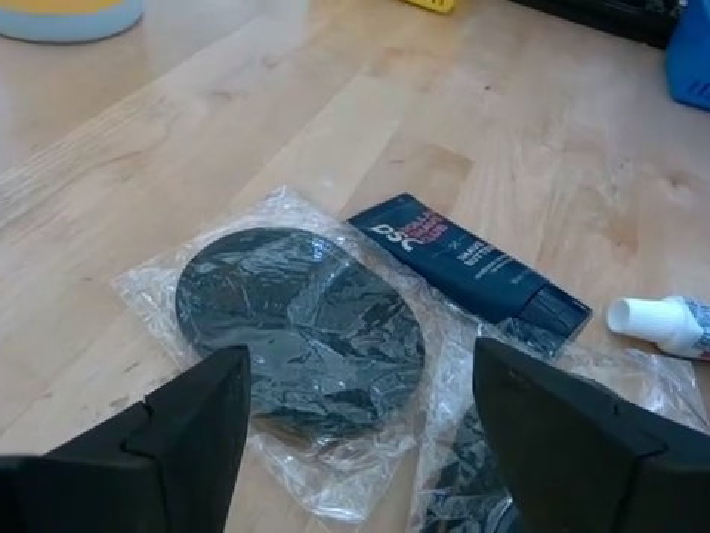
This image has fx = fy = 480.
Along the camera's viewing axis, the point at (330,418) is 0.15 m out.
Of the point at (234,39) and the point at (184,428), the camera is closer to the point at (184,428).
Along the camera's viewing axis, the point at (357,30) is 0.37 m out.
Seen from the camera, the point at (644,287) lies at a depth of 0.24 m.
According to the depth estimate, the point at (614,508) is 0.07 m from the camera.
